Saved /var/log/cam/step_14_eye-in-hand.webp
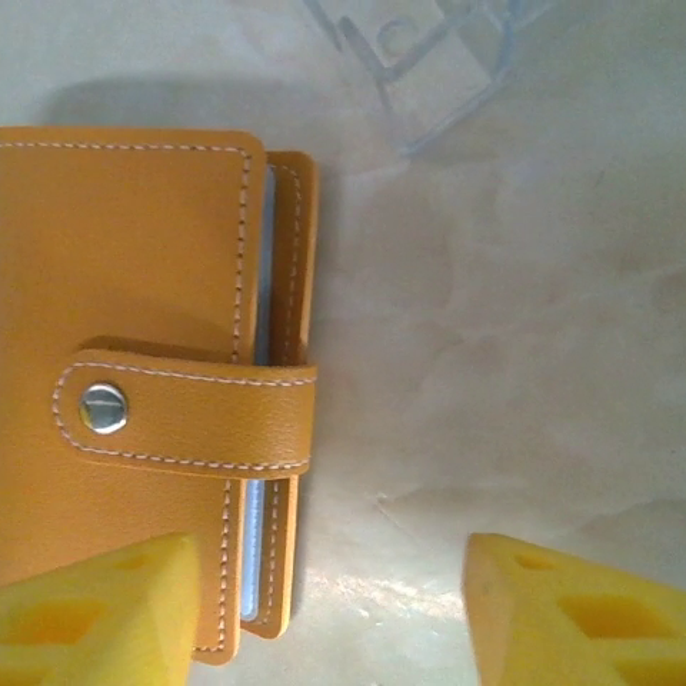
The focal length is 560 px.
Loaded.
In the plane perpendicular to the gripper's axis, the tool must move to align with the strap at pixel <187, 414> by 0.026 metres to the left and 0.017 metres up.
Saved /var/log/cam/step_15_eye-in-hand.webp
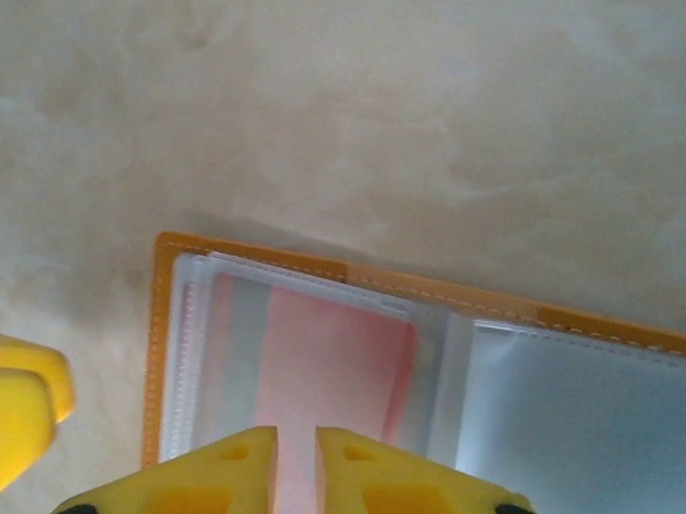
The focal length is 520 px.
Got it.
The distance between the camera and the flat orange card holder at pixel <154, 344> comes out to 0.163 metres.
